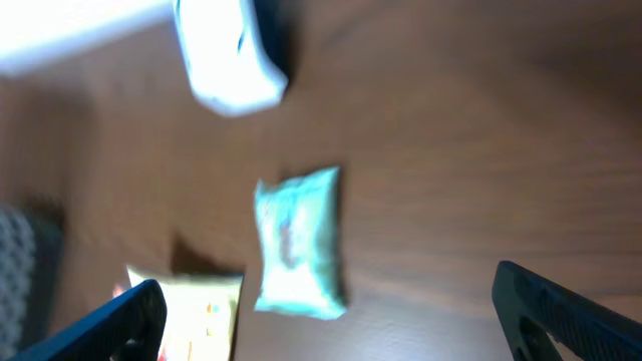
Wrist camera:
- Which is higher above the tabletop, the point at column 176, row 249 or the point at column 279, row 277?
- The point at column 279, row 277 is higher.
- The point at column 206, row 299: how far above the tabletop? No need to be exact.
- Its height is 2 centimeters.
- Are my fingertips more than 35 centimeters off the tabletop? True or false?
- False.
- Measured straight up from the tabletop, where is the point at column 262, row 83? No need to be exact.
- It's 4 centimeters up.
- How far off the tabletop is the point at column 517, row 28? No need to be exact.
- Its height is 0 centimeters.
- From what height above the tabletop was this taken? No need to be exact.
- The camera is at 28 centimeters.
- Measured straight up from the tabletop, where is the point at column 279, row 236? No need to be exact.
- Its height is 3 centimeters.
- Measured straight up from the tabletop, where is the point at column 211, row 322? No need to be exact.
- It's 2 centimeters up.
